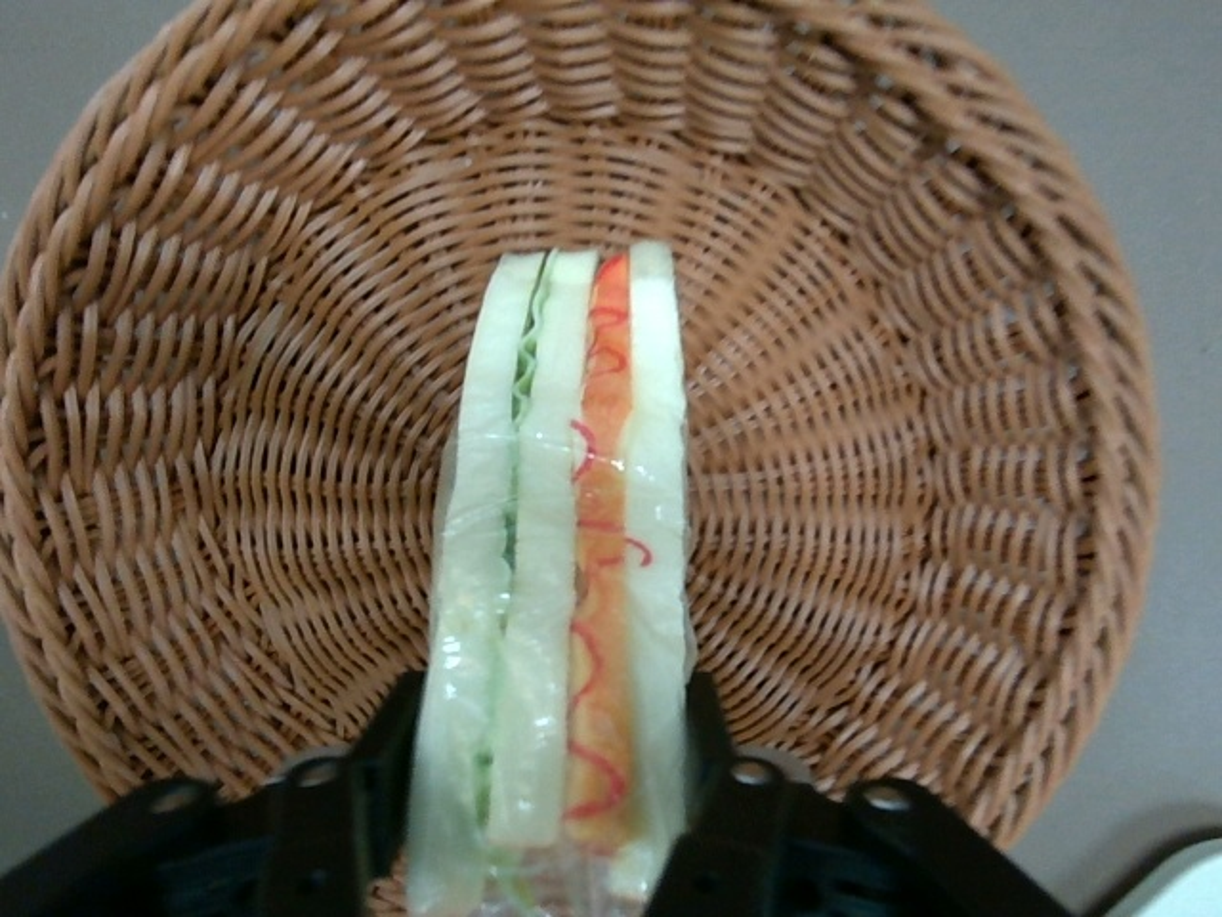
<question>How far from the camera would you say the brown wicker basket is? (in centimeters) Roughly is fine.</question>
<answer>21 cm</answer>
